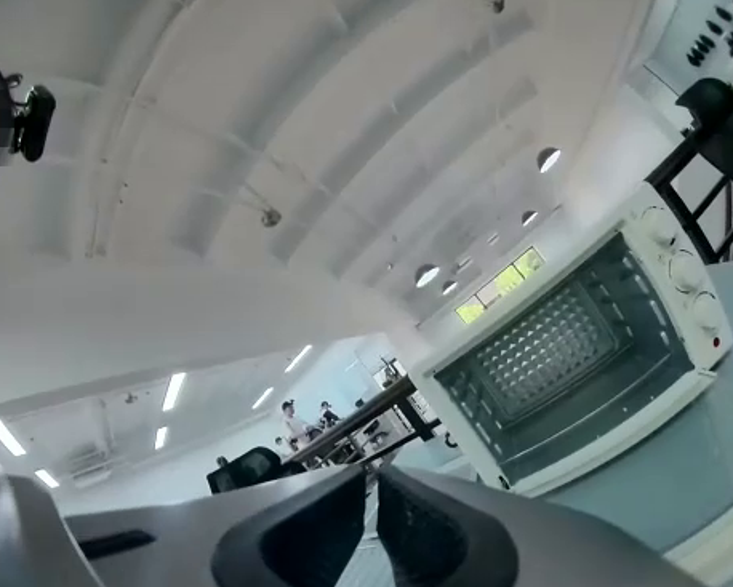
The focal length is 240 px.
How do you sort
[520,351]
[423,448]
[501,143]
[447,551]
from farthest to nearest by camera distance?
[501,143]
[423,448]
[520,351]
[447,551]

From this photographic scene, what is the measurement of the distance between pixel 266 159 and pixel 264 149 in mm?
109

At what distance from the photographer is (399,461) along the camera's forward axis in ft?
2.55

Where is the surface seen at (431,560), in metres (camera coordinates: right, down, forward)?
(0.022, 0.087, 0.048)

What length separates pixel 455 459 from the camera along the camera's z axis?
489mm

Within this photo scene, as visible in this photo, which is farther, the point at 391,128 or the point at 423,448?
the point at 391,128

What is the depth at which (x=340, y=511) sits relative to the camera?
0.07 m

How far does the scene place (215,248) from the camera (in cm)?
292.0

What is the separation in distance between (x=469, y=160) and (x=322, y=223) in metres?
2.82

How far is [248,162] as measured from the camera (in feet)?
7.78

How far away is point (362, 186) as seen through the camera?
3628mm

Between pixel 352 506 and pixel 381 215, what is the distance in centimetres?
440.0

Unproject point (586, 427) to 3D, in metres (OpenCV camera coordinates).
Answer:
(0.337, 0.185, 0.248)

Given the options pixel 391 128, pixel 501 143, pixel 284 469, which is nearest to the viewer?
pixel 284 469

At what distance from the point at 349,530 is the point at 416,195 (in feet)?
15.19

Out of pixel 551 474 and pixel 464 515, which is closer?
pixel 464 515

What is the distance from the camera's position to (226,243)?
299.5 centimetres

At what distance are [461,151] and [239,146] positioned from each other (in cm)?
343.4

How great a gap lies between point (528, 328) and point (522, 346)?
41 mm

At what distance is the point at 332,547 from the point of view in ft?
0.19

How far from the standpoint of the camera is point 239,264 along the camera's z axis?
3351 millimetres

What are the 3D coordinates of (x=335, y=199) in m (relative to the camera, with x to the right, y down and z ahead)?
(-0.453, -1.394, 3.548)

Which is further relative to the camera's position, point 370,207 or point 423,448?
point 370,207
